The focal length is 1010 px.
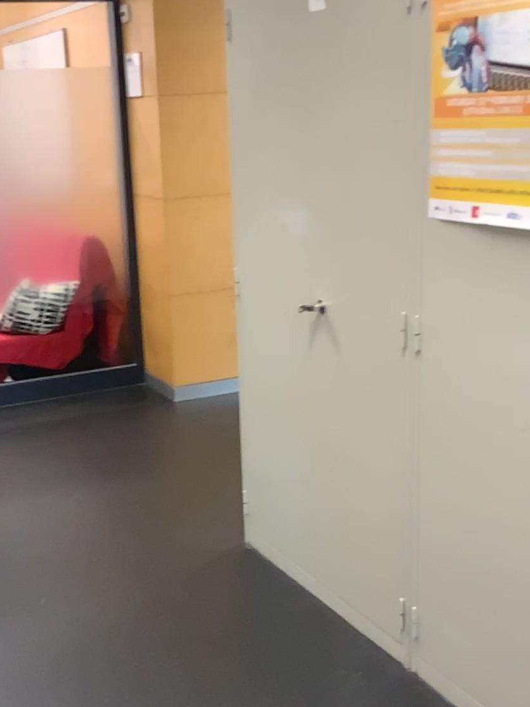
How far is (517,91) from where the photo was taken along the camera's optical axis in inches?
83.2

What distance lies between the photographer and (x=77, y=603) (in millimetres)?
3180

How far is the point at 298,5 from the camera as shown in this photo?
9.17 feet

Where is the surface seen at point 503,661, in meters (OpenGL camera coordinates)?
(0.57, -0.73, -2.40)

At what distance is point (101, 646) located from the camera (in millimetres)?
2919

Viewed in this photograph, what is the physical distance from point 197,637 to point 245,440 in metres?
0.73

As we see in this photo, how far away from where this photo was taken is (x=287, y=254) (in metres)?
3.05

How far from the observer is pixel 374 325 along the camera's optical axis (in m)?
2.71

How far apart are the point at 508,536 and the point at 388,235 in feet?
2.63

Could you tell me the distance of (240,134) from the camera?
3125 millimetres

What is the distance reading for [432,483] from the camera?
8.42ft

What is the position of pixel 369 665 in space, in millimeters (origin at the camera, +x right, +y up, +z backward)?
(294, -874, -2796)

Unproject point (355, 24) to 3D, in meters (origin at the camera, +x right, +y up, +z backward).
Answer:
(0.22, 0.82, -2.58)

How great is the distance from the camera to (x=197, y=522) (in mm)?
3815
